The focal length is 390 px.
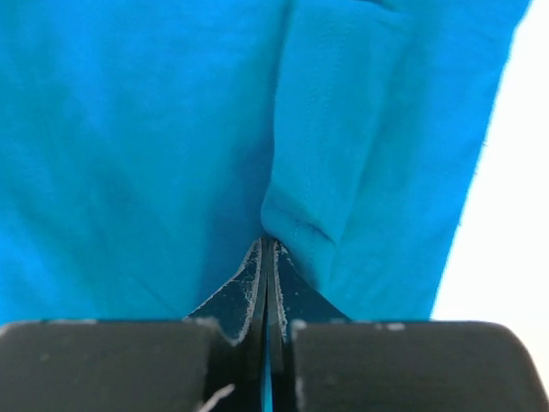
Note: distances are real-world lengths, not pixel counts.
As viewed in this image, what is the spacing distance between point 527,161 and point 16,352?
0.683 ft

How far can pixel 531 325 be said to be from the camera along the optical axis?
0.642ft

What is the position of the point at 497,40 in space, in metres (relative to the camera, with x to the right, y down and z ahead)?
(0.091, -0.068, 0.156)

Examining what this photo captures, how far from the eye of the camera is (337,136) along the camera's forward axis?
15.2 centimetres

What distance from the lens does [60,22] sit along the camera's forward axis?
14.0cm

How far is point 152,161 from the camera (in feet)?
0.50

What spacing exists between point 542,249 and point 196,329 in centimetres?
21.0

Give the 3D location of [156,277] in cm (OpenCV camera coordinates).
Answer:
(-4.8, 2.9, 15.7)

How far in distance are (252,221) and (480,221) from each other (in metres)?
0.11

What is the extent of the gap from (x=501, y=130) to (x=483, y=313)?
0.09 metres

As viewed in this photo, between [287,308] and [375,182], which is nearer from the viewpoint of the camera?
[287,308]

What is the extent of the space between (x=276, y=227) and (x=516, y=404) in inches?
4.82

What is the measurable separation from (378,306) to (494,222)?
71mm

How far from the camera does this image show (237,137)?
0.15 metres

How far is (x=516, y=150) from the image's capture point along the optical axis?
7.06 inches

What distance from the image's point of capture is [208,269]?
15.8cm

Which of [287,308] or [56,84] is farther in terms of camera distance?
[56,84]

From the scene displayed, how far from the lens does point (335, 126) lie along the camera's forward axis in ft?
0.50

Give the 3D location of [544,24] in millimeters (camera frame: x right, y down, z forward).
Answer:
(123, -83, 173)

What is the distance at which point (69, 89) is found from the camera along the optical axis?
0.14 m
